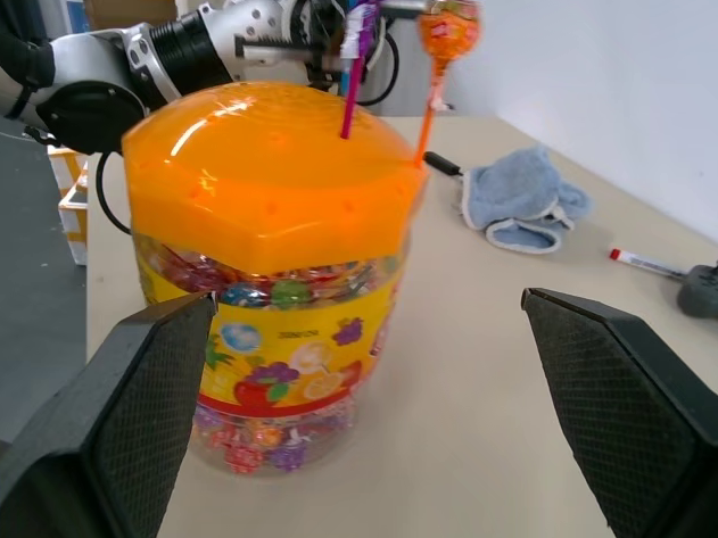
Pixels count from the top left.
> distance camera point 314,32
264 millimetres.
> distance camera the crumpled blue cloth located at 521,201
542 millimetres.
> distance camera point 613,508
71 millimetres.
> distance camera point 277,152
172 millimetres.
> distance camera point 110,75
295 millimetres.
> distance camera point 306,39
267 millimetres.
